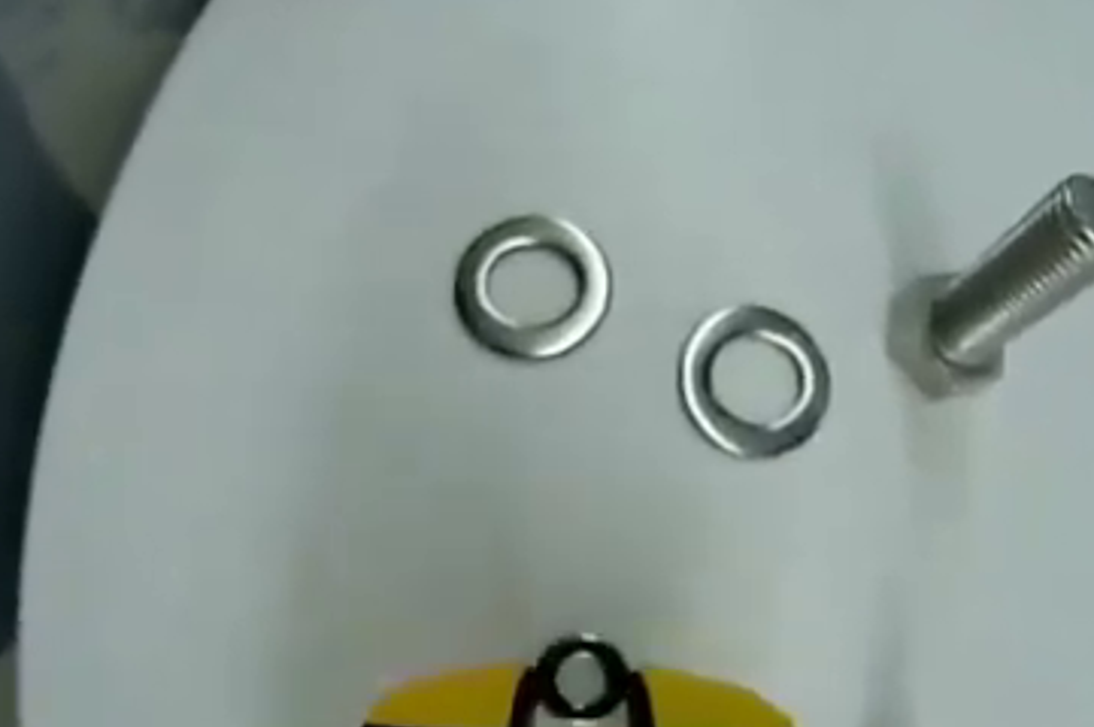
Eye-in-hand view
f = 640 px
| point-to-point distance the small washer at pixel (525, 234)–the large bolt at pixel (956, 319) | 0.104 meters |
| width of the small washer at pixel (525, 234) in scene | 0.036 meters |
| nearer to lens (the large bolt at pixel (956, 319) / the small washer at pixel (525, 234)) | the large bolt |
